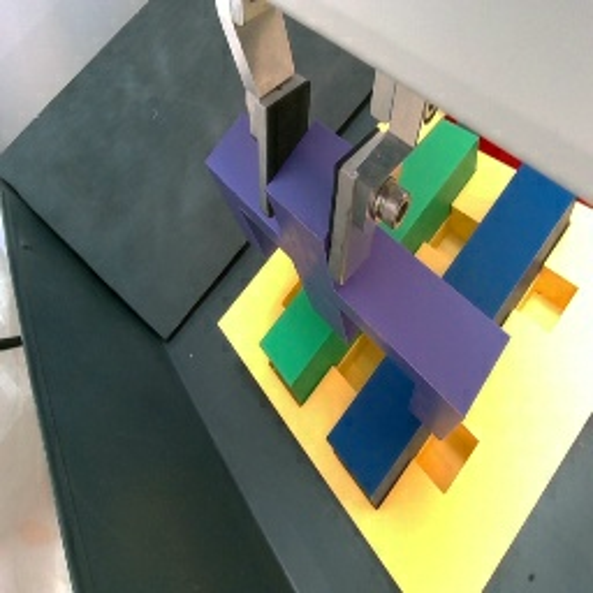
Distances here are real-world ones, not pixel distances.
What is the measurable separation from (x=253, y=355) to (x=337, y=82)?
0.899 ft

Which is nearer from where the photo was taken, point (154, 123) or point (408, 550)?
point (408, 550)

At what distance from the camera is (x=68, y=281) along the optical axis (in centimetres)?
34.0

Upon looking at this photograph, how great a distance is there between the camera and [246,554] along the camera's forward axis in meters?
0.26

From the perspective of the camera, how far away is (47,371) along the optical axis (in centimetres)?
24.4

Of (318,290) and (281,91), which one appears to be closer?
(281,91)

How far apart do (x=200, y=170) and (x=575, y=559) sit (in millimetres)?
392

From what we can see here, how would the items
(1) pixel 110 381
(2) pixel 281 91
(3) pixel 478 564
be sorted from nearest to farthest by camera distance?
(2) pixel 281 91 → (3) pixel 478 564 → (1) pixel 110 381

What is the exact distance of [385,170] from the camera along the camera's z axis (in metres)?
0.11

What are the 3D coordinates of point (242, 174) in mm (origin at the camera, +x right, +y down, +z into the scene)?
(-28, -54, 210)

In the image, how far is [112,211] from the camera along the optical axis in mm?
371

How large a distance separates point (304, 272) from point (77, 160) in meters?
0.29

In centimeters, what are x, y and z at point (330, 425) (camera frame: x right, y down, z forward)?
(2.8, 6.6, 25.3)

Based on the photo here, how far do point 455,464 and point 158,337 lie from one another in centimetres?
30.8

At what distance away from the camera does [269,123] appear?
0.466ft

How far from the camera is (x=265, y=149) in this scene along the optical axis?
0.484ft

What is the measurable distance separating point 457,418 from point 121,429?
223 mm

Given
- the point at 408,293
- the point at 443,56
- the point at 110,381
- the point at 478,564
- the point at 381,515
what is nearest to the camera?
the point at 443,56

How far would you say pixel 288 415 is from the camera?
26.5 centimetres

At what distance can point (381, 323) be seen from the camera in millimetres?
166

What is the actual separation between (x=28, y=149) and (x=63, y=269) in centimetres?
9.7

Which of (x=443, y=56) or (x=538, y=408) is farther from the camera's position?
(x=538, y=408)

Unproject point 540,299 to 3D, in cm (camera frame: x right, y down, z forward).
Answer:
(18.4, 0.0, 26.3)
